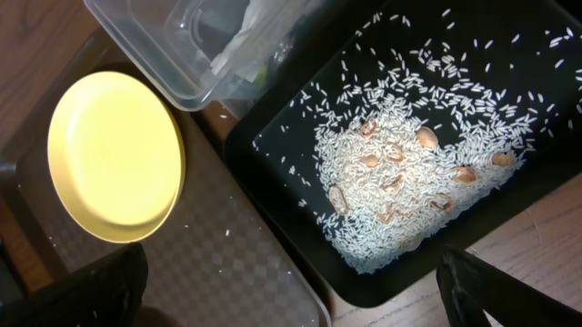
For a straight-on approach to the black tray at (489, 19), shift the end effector 15 cm to the right and 8 cm up.
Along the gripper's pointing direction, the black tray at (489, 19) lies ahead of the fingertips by 17 cm.
